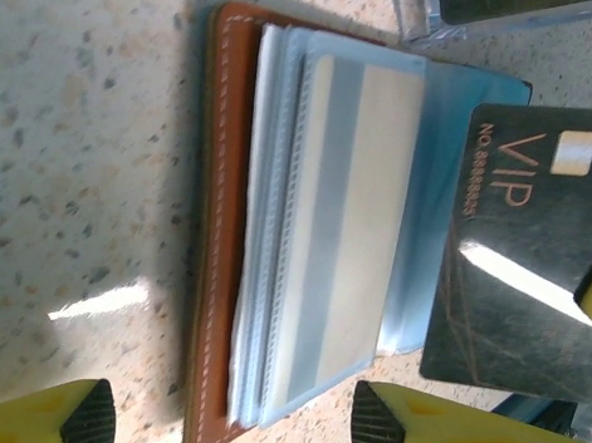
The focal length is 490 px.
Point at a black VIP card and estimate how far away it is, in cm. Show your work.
Location: (541, 211)
Endpoints: (517, 391), (562, 109)
Span in the image = √((562 − 517)² + (391 − 109)²) = 286 px
True span ≈ 8.3 cm
Depth = focal length × true span / span in the image = 490 × 8.3 / 286 = 14.2 cm
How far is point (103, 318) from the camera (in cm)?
10.3
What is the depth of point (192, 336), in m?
0.11
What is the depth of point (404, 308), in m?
0.17
